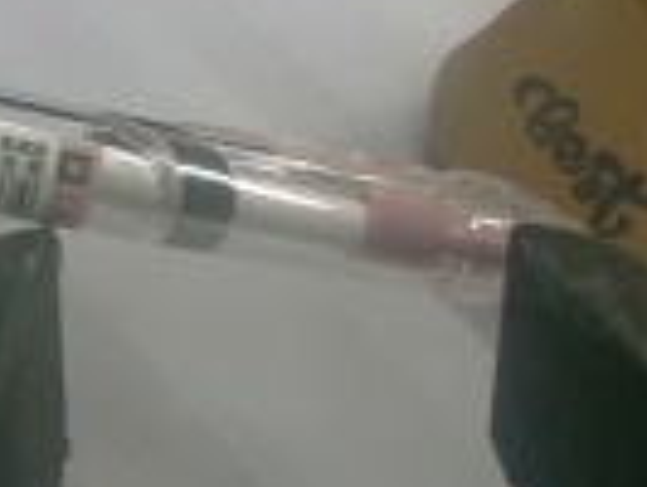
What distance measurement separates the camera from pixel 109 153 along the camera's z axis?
0.096 meters

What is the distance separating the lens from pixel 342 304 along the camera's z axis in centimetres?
19.1

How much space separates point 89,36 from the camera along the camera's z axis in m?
0.212

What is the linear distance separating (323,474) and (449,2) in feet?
0.473

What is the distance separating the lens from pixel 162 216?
9.9 cm

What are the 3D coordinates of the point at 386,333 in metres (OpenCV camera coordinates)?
(0.011, 0.016, 0.191)

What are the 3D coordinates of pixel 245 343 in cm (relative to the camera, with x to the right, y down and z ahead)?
(-1.3, 1.7, 17.6)

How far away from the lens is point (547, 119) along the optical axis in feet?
0.629

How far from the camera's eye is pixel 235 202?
101 mm

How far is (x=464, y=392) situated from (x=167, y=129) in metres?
0.102

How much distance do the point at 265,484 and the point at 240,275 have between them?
0.135ft

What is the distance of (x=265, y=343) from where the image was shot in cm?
17.8

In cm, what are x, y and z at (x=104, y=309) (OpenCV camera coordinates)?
(-3.6, 1.1, 17.0)

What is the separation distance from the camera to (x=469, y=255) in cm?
10.3

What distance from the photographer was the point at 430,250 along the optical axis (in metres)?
0.101

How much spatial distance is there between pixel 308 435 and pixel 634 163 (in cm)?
7.0
